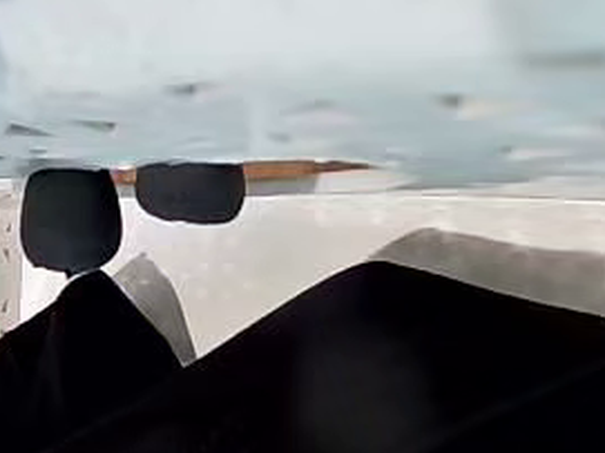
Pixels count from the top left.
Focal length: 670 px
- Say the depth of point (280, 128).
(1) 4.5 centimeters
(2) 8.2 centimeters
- 2
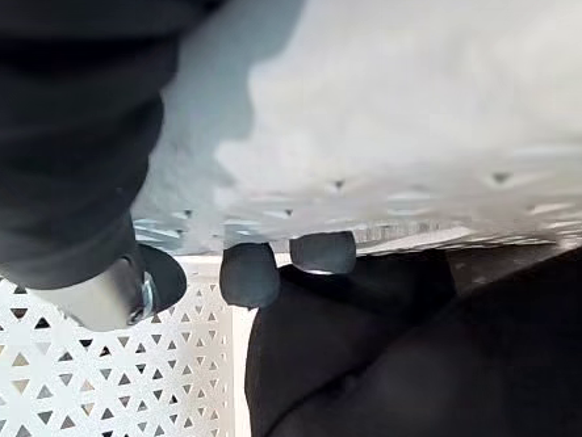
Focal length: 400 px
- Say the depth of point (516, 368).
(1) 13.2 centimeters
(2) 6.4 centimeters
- 1
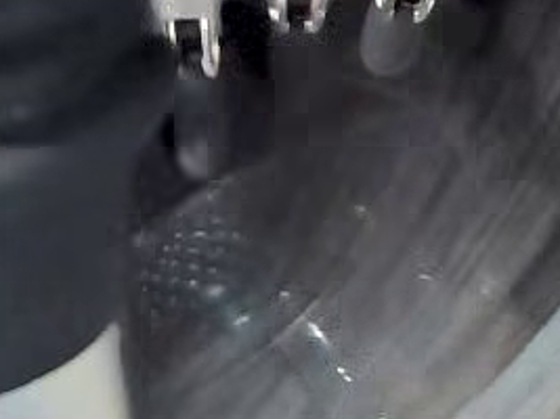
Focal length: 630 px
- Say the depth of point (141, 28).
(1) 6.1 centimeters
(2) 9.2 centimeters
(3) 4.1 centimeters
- 1
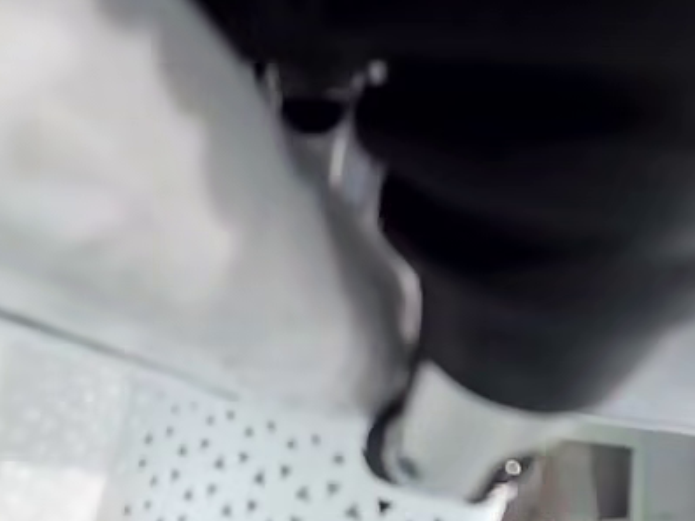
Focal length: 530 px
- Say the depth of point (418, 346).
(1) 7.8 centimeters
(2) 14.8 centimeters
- 1
